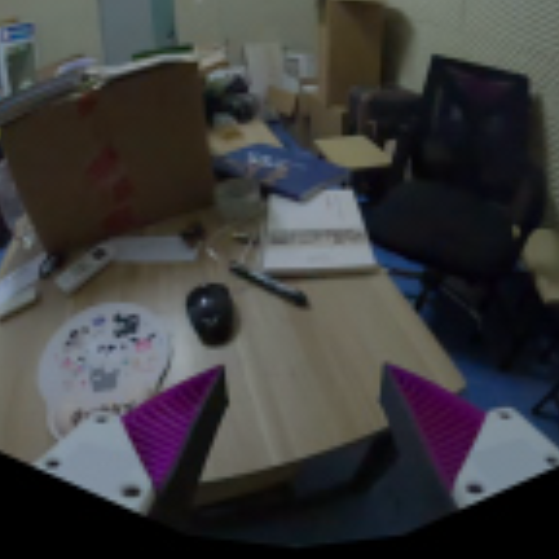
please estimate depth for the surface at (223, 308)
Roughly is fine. ~461 millimetres.
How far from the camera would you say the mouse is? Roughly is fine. ~453 millimetres.
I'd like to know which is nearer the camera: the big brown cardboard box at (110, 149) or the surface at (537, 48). The big brown cardboard box at (110, 149).
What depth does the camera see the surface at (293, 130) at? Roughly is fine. ~2784 millimetres.
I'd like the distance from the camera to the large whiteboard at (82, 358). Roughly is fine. I can't tell, because I don't see any large whiteboard.
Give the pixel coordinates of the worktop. (289, 351)
